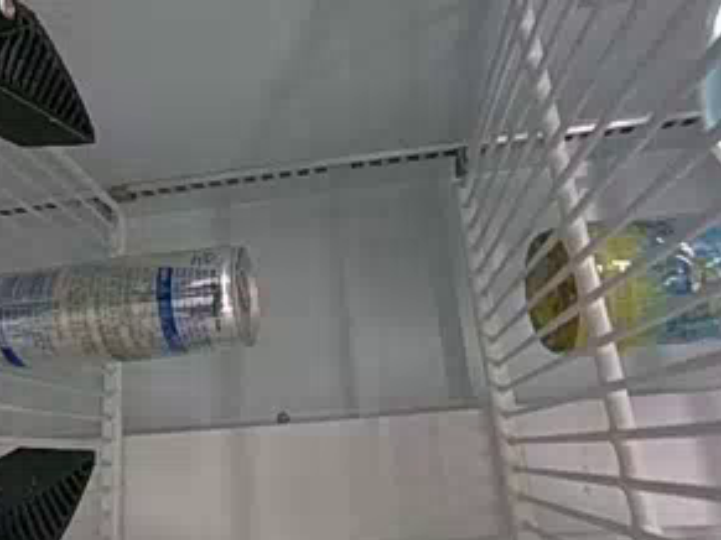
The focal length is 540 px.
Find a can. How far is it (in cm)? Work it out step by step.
Location: (132, 308)
Endpoints: (113, 260), (124, 361)
Span in pixels = sqrt((124 - 113)**2 + (361 - 260)**2) = 102 px
Actual span ~ 5.0 cm
Depth = focal length * actual span / span in pixels = 540 * 5.0 / 102 = 26.5 cm
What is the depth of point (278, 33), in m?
0.283
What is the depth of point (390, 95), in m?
0.340
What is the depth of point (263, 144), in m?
0.385
